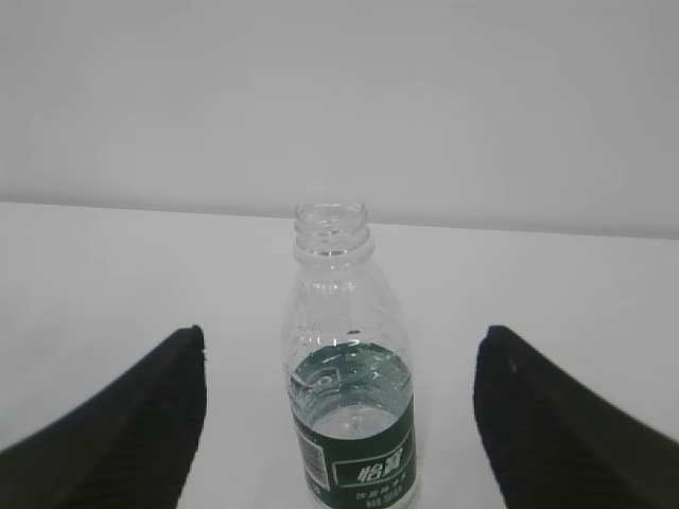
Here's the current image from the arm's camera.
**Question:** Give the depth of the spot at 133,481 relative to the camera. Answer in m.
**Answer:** 0.082 m

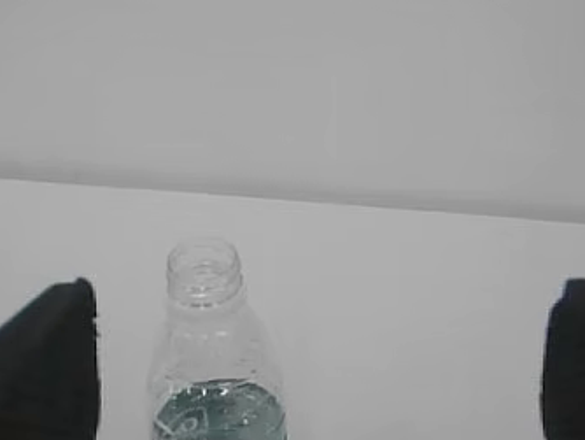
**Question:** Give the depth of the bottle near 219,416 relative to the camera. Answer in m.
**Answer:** 0.360 m

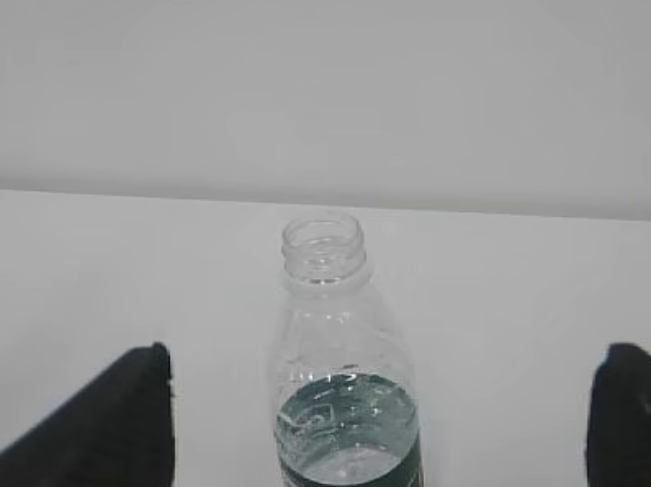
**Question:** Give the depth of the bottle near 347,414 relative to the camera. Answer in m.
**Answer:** 0.302 m

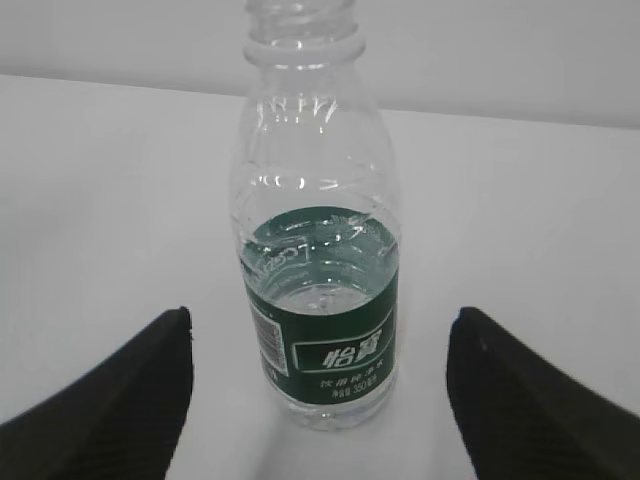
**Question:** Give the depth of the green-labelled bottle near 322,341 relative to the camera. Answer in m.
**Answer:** 0.172 m

